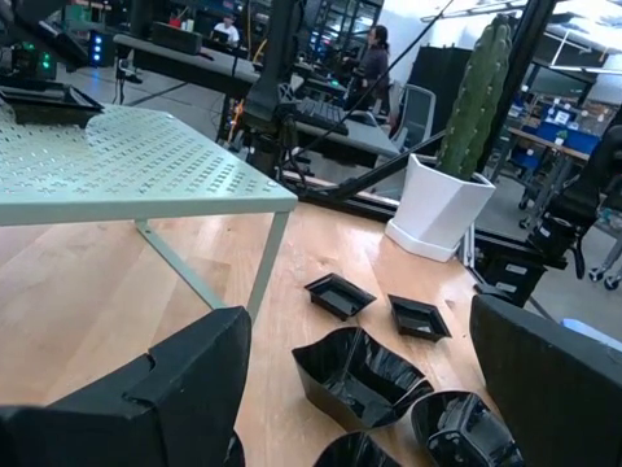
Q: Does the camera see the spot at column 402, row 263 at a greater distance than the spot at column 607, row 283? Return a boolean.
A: false
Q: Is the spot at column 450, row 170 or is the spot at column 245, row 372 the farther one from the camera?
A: the spot at column 450, row 170
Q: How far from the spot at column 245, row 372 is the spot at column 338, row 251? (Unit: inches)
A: 20.3 inches
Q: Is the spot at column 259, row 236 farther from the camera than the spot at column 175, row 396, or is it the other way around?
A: the spot at column 259, row 236
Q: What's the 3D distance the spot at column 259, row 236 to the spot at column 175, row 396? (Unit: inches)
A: 20.3 inches
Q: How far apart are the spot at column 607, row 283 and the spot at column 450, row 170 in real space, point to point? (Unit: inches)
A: 126.7 inches
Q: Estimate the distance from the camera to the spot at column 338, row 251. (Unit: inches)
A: 24.2 inches
